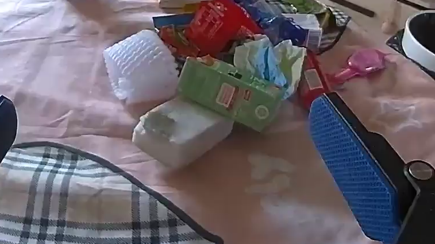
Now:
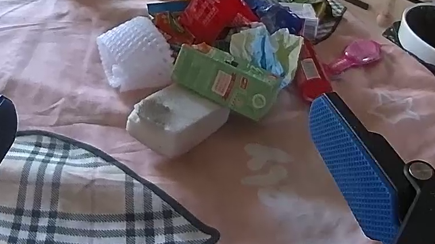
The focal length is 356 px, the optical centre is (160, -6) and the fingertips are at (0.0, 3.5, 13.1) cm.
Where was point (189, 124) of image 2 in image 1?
[194, 135]
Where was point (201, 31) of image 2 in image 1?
[206, 43]
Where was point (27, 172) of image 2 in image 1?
[35, 182]
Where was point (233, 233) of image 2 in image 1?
[236, 241]
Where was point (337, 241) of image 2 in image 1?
out of view
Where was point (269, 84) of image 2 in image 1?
[272, 95]
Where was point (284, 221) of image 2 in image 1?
[286, 228]
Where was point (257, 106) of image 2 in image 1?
[260, 117]
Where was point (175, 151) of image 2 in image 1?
[180, 162]
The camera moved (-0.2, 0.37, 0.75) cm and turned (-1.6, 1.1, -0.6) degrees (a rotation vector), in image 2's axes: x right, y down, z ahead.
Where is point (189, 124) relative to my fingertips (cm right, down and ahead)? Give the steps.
In image 1: (194, 135)
Lens distortion: small
Corrected for the turn = (194, 135) rotated by (1.6, -1.1, 0.6) degrees = (185, 124)
Disparity in x = 185 - 189 = -4 px, too small to triangulate
Estimated depth ~ 24.7 cm
Right of the camera ~ 2.2 cm
Down from the camera ~ 9.5 cm
From the fingertips = (right, down, depth) - fingertips = (2.2, 9.5, 24.7) - (0.0, 3.5, 13.1) = (2.2, 6.0, 11.6) cm
Between the fingers? no
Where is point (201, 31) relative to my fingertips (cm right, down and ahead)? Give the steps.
In image 1: (206, 43)
Lens distortion: small
Corrected for the turn = (206, 43) rotated by (1.6, -1.1, 0.6) degrees = (198, 33)
Disparity in x = 198 - 201 = -3 px, too small to triangulate
Estimated depth ~ 34.5 cm
Right of the camera = (x - centre x) * depth / focal length = (201 - 160) * 34.5 / 356 = 4.0 cm
Down from the camera = (y - centre y) * depth / focal length = (31 - (-6)) * 34.5 / 356 = 3.6 cm
From the fingertips = (right, down, depth) - fingertips = (4.0, 3.6, 34.5) - (0.0, 3.5, 13.1) = (4.0, 0.1, 21.4) cm
Between the fingers? no
